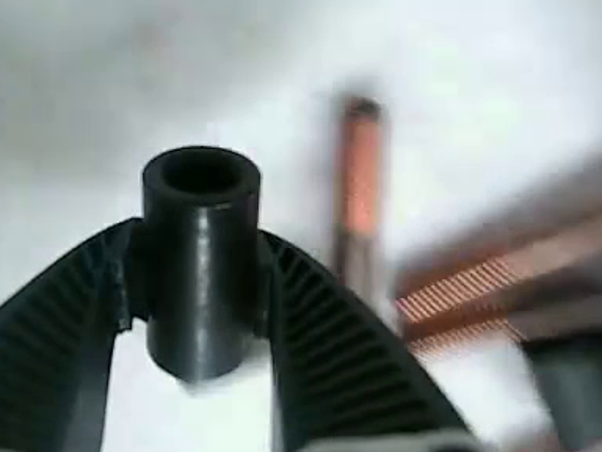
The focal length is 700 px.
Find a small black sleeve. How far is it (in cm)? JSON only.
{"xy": [203, 262], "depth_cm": 12.1}
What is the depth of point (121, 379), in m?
0.18
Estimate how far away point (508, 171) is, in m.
0.15
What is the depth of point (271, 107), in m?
0.15
